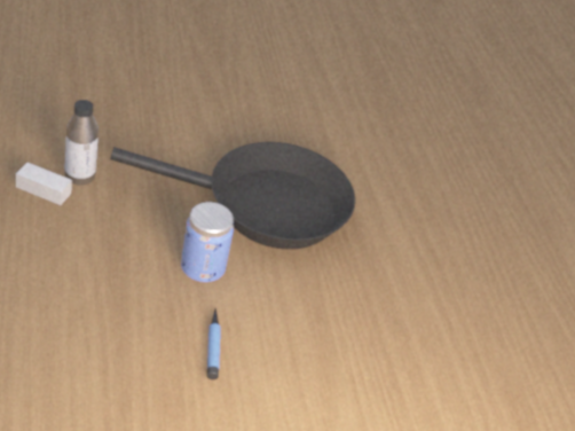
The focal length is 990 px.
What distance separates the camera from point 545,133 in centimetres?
195.1

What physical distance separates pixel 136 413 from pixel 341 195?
1.794ft

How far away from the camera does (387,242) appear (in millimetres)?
1642

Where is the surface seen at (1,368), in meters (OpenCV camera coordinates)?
(-0.384, 0.206, 1.321)

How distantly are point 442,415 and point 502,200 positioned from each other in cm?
50.8

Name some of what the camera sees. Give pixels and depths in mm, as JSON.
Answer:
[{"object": "block", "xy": [44, 183], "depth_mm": 1554}, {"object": "pan", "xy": [269, 192], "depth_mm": 1675}]

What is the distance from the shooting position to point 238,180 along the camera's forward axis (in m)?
1.68

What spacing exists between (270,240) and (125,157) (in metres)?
0.27

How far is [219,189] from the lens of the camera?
5.345ft

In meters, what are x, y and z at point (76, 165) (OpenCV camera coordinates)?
(-0.341, -0.080, 1.580)

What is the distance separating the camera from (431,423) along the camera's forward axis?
1.39 meters

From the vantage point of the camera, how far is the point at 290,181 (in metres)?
1.70

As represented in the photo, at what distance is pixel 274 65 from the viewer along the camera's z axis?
6.432ft

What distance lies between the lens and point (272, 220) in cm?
162.4
